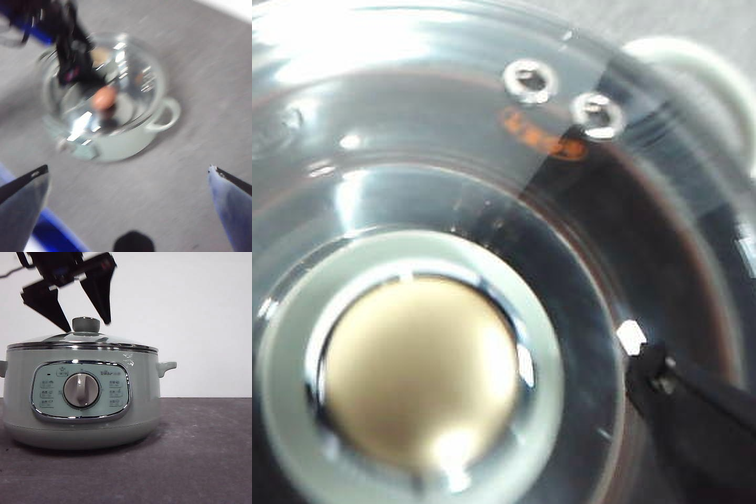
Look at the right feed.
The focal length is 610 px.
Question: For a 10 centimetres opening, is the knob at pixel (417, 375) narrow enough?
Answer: yes

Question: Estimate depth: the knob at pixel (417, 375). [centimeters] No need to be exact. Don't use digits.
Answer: twelve centimetres

